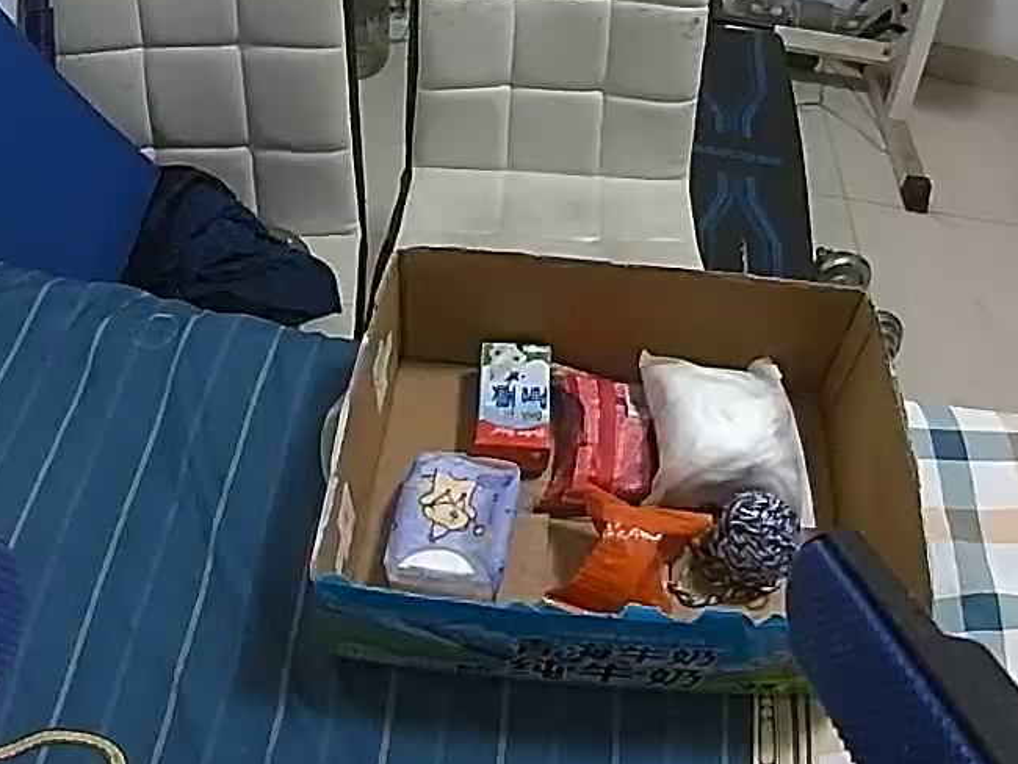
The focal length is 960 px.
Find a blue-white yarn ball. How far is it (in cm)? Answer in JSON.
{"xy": [757, 539], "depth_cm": 51.3}
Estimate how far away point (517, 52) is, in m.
1.200
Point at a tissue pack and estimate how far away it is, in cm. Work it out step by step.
Location: (451, 523)
Edges: (390, 513), (511, 537)
Size in the image = √((511 − 390)² + (537 − 513)²) = 123 px
Actual size ≈ 7.3 cm
Depth = focal length × actual size ÷ size in the image = 960 × 7.3 ÷ 123 = 57.0 cm
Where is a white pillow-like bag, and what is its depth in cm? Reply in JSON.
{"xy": [725, 429], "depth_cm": 55.5}
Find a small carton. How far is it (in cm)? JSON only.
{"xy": [514, 406], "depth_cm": 60.8}
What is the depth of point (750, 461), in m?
0.547
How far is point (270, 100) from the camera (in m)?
1.118
